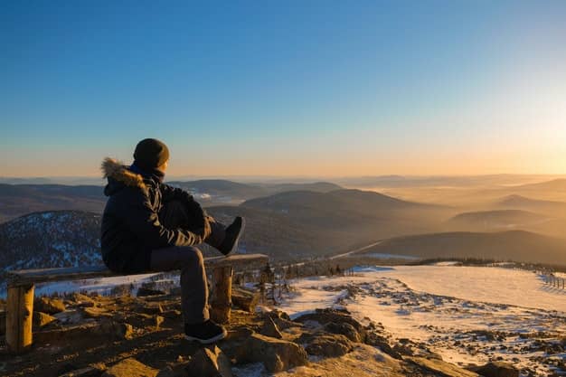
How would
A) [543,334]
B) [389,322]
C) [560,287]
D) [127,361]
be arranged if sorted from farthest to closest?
[560,287] → [389,322] → [543,334] → [127,361]

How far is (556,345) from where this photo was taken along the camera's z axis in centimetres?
772

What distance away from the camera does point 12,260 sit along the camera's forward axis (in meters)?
69.6

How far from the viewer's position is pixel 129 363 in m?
4.01

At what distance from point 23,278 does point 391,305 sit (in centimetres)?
1461

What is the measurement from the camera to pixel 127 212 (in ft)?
13.7

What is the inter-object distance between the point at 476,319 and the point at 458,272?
24139 millimetres

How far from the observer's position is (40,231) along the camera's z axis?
258ft

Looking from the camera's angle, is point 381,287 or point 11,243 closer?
point 381,287

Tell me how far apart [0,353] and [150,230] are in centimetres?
214

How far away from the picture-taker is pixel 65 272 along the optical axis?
15.4 ft

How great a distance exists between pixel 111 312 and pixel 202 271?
8.44ft

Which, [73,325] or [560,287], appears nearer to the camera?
[73,325]

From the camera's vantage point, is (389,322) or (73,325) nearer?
(73,325)

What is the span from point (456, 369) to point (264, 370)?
2755mm

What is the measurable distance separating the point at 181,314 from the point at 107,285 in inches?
1445

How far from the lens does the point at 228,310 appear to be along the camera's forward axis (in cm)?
594

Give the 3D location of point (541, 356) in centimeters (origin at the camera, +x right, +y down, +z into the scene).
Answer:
(447, 291, 715)

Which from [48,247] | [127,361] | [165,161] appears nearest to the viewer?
[127,361]

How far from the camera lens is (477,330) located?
34.0 feet

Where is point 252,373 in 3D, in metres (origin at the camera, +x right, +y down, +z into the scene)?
(-0.30, 1.81, 4.04)

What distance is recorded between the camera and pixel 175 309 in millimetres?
6590

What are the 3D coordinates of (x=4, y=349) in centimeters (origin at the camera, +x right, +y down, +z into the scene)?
(-308, 178, 456)
